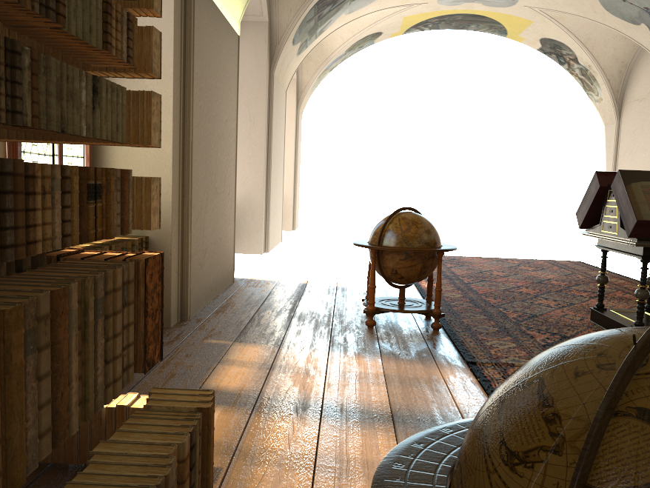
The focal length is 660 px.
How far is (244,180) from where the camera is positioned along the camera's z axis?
15.1m

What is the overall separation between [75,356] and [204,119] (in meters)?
6.25

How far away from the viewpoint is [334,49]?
72.4ft

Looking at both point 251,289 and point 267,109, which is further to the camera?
point 267,109

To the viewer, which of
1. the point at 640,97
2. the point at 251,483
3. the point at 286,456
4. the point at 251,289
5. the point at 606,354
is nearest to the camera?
the point at 606,354

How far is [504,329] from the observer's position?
7.85 meters

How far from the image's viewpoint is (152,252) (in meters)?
3.52

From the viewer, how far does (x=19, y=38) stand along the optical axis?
10.6 ft

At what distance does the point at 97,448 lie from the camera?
267 centimetres

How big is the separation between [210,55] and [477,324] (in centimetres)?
484

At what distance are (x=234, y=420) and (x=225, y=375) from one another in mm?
1115

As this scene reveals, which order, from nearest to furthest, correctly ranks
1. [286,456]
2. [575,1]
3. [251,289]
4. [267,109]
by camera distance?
[286,456], [251,289], [267,109], [575,1]

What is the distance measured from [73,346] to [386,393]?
3324mm

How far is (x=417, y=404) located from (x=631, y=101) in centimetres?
2020

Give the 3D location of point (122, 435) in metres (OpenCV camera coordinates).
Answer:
(-0.88, 0.83, 2.82)

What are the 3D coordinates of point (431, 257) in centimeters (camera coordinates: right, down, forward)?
(127, 16, 779)

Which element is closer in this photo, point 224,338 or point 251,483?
point 251,483

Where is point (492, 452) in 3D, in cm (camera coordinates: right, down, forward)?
(35, 43, 135)

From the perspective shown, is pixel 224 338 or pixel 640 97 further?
pixel 640 97

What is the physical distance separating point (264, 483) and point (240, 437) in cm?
69

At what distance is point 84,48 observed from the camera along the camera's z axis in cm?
264

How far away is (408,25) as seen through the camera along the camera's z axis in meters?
23.0

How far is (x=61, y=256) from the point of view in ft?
10.6
